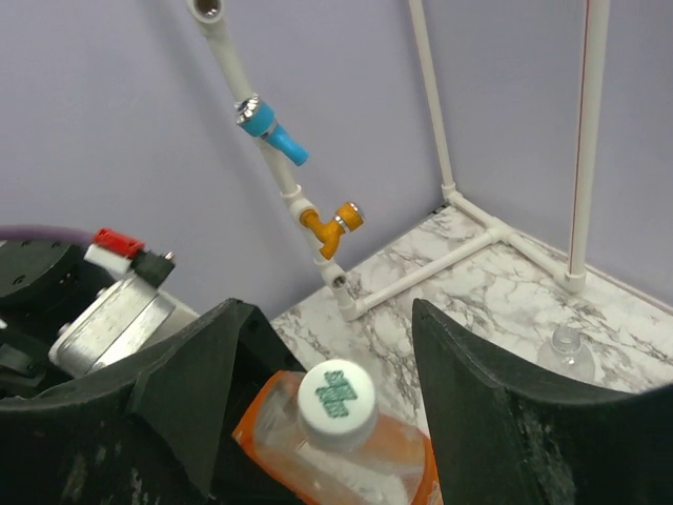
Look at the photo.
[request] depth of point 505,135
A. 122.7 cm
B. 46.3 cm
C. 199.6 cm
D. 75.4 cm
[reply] D
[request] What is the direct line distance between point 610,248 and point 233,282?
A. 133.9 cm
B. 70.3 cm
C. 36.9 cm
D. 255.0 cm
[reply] B
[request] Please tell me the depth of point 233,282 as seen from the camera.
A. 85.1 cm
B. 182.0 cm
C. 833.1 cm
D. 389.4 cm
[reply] A
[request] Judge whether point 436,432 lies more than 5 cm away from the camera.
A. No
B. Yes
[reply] B
